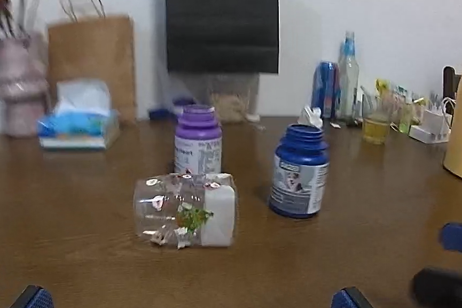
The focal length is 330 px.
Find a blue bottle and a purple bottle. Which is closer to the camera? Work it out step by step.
Blue bottle: at (297, 171), depth ~ 33.5 cm
Purple bottle: at (198, 140), depth ~ 40.3 cm
Compare the depths: 33.5 < 40.3
Closer: blue bottle
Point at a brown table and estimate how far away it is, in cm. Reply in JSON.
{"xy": [33, 268], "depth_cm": 26.7}
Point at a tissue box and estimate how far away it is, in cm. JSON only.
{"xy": [78, 116], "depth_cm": 56.8}
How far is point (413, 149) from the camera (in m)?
0.647
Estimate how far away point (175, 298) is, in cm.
24.3
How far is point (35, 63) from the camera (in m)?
0.624
